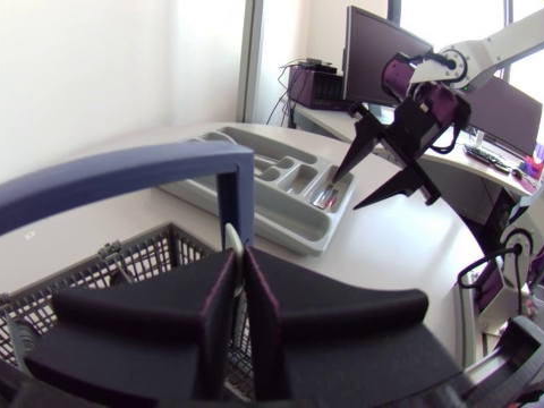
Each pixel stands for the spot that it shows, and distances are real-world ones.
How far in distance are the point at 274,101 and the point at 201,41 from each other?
76.4cm

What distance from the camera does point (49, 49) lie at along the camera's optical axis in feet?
1.15

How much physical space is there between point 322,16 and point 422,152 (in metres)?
2.02

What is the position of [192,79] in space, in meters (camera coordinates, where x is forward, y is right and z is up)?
(0.871, -0.299, 0.477)

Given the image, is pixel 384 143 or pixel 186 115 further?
pixel 186 115

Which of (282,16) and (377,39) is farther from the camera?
(282,16)

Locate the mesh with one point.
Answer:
[102, 278]

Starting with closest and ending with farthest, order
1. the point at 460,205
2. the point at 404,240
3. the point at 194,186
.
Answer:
the point at 194,186
the point at 404,240
the point at 460,205

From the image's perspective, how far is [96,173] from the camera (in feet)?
0.19

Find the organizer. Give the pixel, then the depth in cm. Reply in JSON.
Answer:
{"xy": [273, 186], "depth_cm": 41.6}

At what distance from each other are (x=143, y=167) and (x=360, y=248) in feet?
1.22

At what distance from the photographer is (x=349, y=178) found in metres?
0.53

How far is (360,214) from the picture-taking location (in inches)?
18.38

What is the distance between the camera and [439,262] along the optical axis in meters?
0.37

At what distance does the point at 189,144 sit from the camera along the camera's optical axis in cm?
9.3

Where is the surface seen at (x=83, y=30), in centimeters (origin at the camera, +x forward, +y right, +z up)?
(40.8, -47.0, 44.3)

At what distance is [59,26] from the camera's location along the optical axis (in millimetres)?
341

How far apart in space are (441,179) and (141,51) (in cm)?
220.1

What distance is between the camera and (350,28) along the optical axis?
888mm
